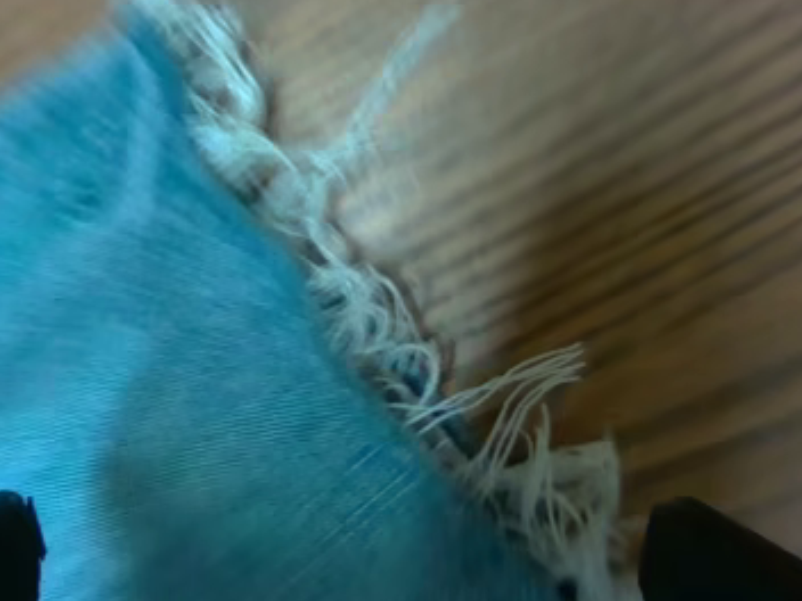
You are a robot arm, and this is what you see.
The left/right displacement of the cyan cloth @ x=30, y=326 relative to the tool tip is 2in left.
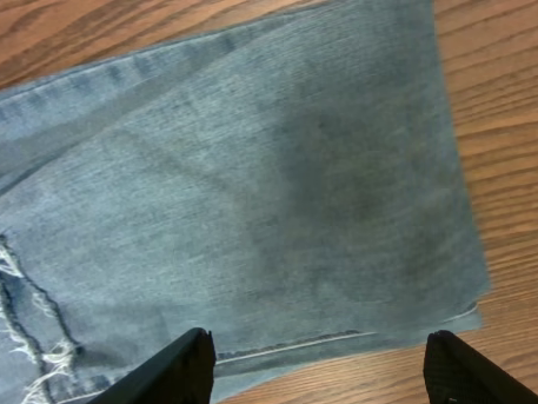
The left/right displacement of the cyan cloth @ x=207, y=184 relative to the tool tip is 3in left.
